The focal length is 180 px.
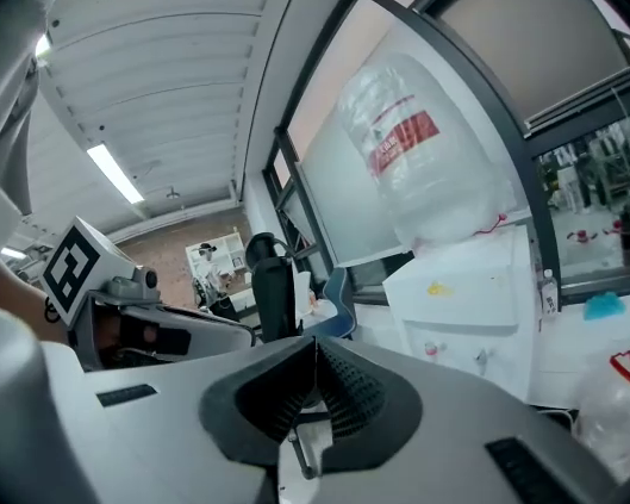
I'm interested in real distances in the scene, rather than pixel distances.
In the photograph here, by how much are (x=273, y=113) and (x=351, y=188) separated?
1391 millimetres

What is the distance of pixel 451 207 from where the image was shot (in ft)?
0.953

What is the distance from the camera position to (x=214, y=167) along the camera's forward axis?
8.555 ft

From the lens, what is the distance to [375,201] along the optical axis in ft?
4.095

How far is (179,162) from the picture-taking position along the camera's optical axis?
2.100 metres

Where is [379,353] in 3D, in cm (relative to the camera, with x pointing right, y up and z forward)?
(3.2, -5.0, 7.9)

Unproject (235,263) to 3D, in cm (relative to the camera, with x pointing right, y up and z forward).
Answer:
(-152.7, -22.6, 327.5)

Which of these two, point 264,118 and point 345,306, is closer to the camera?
point 345,306

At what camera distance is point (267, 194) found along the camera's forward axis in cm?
285.8

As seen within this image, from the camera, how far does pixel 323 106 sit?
134.2 cm

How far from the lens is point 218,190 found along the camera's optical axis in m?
3.279

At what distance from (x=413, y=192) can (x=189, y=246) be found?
3811 mm

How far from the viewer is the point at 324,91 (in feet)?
4.111

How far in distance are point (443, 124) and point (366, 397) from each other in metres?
0.415

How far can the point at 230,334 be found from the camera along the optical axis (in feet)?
0.422

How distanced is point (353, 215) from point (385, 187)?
1.142 meters

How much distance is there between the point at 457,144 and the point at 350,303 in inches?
40.35

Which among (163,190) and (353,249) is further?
(163,190)

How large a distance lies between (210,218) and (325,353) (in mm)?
3944

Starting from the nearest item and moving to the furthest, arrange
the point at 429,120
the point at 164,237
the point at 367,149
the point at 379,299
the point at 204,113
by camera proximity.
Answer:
the point at 429,120
the point at 367,149
the point at 379,299
the point at 204,113
the point at 164,237

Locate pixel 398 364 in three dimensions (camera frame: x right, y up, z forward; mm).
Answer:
(35, -48, 65)

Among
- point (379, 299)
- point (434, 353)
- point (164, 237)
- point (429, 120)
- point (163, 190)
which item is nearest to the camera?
point (429, 120)

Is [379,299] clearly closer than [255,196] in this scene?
Yes
